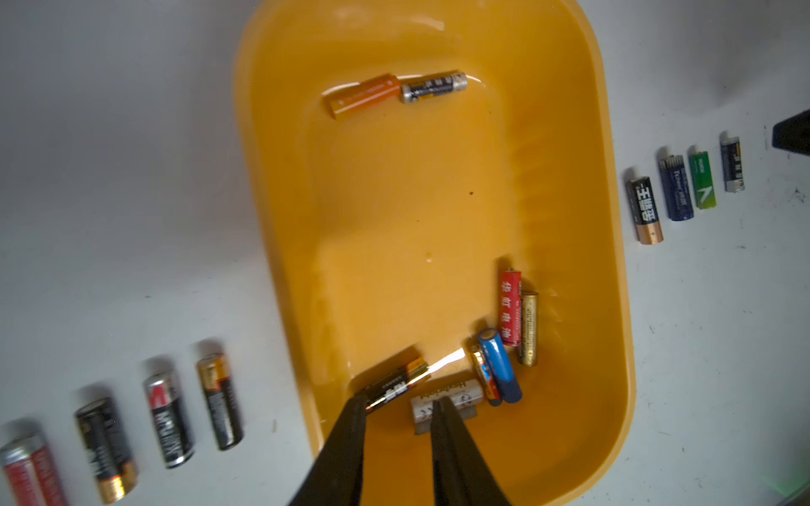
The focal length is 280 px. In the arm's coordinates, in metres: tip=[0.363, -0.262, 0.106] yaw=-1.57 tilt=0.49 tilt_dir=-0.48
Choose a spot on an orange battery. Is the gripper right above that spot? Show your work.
Orange battery: pixel (378, 88)
Spot straight below the gripper: (368, 326)
Error right in the image ≈ 0.005 m
Error up in the image ≈ 0.135 m
Image right, in the arm's axes = (cos(yaw), sin(yaw)) = (cos(-1.57), sin(-1.57)) = (0.001, -1.000)
Image up, in the arm's axes = (-sin(yaw), cos(yaw)) = (1.000, 0.001)
Move = error right × image right + error up × image up = 0.005 × (0.001, -1.000) + 0.135 × (1.000, 0.001) = (0.135, -0.005) m
Target = tip + move = (0.363, -0.262) + (0.135, -0.005) = (0.498, -0.267) m
Distance to move = √(0.135² + (-0.005)²) = 0.135 m
Lined up (within 0.02 m)? 0.135 ≥ 0.02, so no
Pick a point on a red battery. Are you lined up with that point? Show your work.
Red battery: pixel (510, 276)
Spot straight below the gripper: (368, 326)
Error right in the image ≈ 0.093 m
Error up in the image ≈ 0.029 m
Image right, in the arm's axes = (cos(yaw), sin(yaw)) = (cos(-1.57), sin(-1.57)) = (0.001, -1.000)
Image up, in the arm's axes = (-sin(yaw), cos(yaw)) = (1.000, 0.001)
Move = error right × image right + error up × image up = 0.093 × (0.001, -1.000) + 0.029 × (1.000, 0.001) = (0.029, -0.093) m
Target = tip + move = (0.363, -0.262) + (0.029, -0.093) = (0.392, -0.355) m
Distance to move = √(0.029² + (-0.093)²) = 0.097 m
Lined up (within 0.02 m)? 0.097 ≥ 0.02, so no
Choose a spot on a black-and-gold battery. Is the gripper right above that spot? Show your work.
Black-and-gold battery: pixel (97, 417)
Spot straight below the gripper: (368, 326)
Error right in the image ≈ -0.141 m
Error up in the image ≈ -0.033 m
Image right, in the arm's axes = (cos(yaw), sin(yaw)) = (cos(-1.57), sin(-1.57)) = (0.001, -1.000)
Image up, in the arm's axes = (-sin(yaw), cos(yaw)) = (1.000, 0.001)
Move = error right × image right + error up × image up = -0.141 × (0.001, -1.000) + (-0.033) × (1.000, 0.001) = (-0.033, 0.141) m
Target = tip + move = (0.363, -0.262) + (-0.033, 0.141) = (0.330, -0.121) m
Distance to move = √((-0.033)² + 0.141²) = 0.145 m
Lined up (within 0.02 m)? 0.145 ≥ 0.02, so no
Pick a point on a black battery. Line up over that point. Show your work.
Black battery: pixel (164, 397)
Spot straight below the gripper: (368, 326)
Error right in the image ≈ -0.110 m
Error up in the image ≈ -0.027 m
Image right, in the arm's axes = (cos(yaw), sin(yaw)) = (cos(-1.57), sin(-1.57)) = (0.001, -1.000)
Image up, in the arm's axes = (-sin(yaw), cos(yaw)) = (1.000, 0.001)
Move = error right × image right + error up × image up = -0.110 × (0.001, -1.000) + (-0.027) × (1.000, 0.001) = (-0.027, 0.110) m
Target = tip + move = (0.363, -0.262) + (-0.027, 0.110) = (0.336, -0.152) m
Distance to move = √((-0.027)² + 0.110²) = 0.113 m
Lined up already (within 0.02 m)? 0.113 ≥ 0.02, so no
